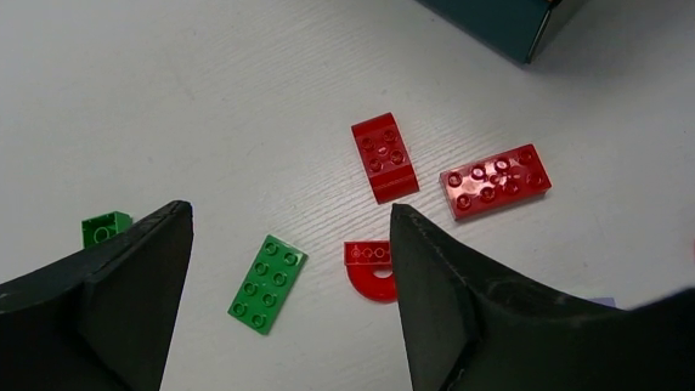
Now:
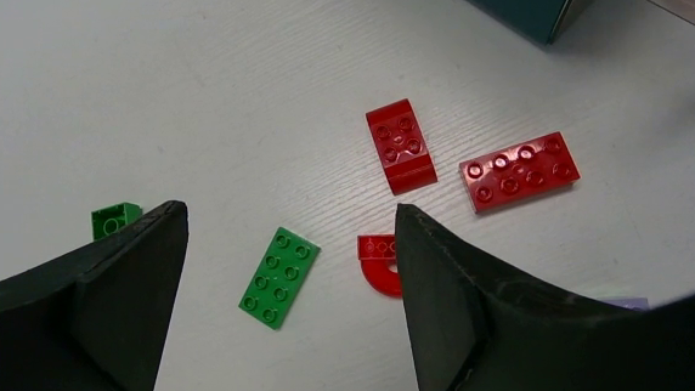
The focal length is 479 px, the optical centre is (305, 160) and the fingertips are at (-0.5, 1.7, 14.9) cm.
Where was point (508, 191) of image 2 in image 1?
[485, 199]
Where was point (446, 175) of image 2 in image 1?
[427, 185]
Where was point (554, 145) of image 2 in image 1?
[527, 156]
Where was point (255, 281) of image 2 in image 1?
[244, 287]
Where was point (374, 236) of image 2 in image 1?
[360, 242]
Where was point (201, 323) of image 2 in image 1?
[190, 330]
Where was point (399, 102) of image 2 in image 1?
[383, 116]
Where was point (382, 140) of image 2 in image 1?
[367, 151]
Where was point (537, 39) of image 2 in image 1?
[515, 58]
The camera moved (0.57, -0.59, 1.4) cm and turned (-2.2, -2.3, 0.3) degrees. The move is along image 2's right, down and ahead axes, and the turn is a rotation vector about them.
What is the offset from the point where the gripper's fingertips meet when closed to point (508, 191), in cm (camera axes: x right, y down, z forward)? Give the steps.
Match in image 1: (485, 199)
Lens distortion: small
Corrected for the turn = (485, 199) rotated by (2.2, 2.3, -0.3) degrees = (507, 180)
Shift in y = 180 - 191 = -11 px
Pixels from centre = 180 - 160 = 20 px
Depth = (focal length * move down - pixels from centre * move ahead) / shift = (479 * (-0.59) - 20 * 1.4) / (-11) = (-282.61 - 28) / (-11) = -310.61 / (-11) = 28.2 cm
Right of the camera = (x - centre x) * depth / focal length = (508 - 305) * 28.2 / 479 = 12.0 cm
Down from the camera = (y - centre y) * depth / focal length = (191 - 160) * 28.2 / 479 = 1.8 cm
Offset = (right, down, depth) - fingertips = (12.0, 1.8, 28.2) - (-0.5, 1.7, 14.9) = (12.5, 0.1, 13.3) cm
Between the fingers? no
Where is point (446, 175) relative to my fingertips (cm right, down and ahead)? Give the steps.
Match in image 1: (427, 185)
Lens distortion: small
Corrected for the turn = (427, 185) rotated by (2.2, 2.3, -0.3) degrees = (448, 166)
Shift in y = 166 - 175 = -9 px, too small to triangulate
Depth by eye: about 32.4 cm
Right of the camera = (x - centre x) * depth / focal length = (446 - 305) * 32.4 / 479 = 9.5 cm
Down from the camera = (y - centre y) * depth / focal length = (175 - 160) * 32.4 / 479 = 1.0 cm
Offset = (right, down, depth) - fingertips = (9.5, 1.0, 32.4) - (-0.5, 1.7, 14.9) = (10.0, -0.7, 17.5) cm
Between the fingers? no
